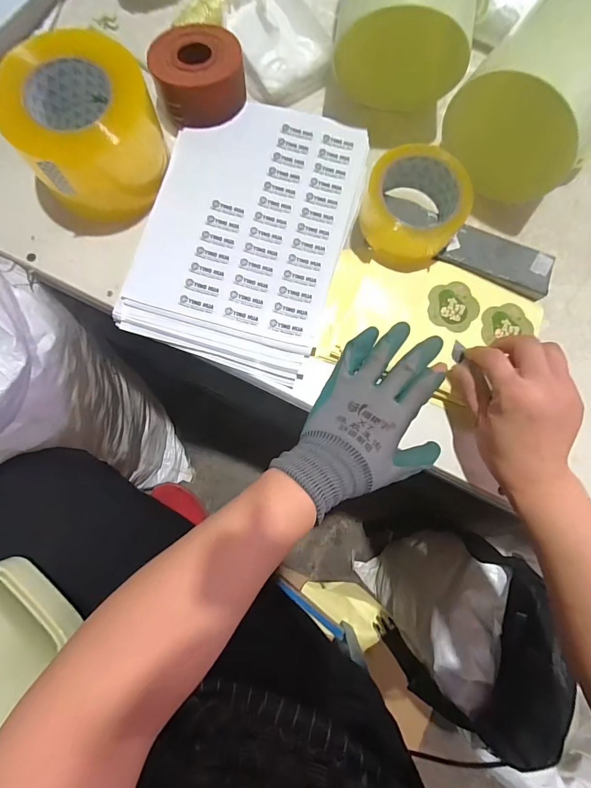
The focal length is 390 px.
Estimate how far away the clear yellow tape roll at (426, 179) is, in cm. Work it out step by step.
Edges: (415, 144), (415, 270)
Physical size ≈ 12.8 cm
Size in pixels = 270 - 144 = 126 px
Distance = focal length · physical size / size in pixels = 390 · 12.8 / 126 = 39.6 cm
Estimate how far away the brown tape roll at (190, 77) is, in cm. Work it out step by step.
Edges: (196, 23), (196, 128)
Physical size ≈ 11.5 cm
Size in pixels = 128 - 23 = 105 px
Distance = focal length · physical size / size in pixels = 390 · 11.5 / 105 = 42.7 cm
